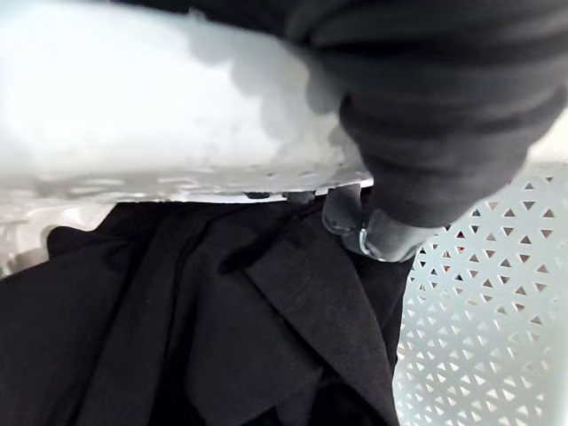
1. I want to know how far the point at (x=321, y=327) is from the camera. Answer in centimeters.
Looks like 11.4 centimeters.
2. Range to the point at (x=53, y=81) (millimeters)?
I'd say 47 millimeters.
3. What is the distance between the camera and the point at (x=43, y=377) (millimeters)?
About 97 millimeters from the camera.
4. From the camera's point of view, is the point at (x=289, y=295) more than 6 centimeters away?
yes
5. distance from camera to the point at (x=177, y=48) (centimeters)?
It's 5.0 centimeters away.
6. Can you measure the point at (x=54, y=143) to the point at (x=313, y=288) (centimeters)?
My estimate is 10.0 centimeters.
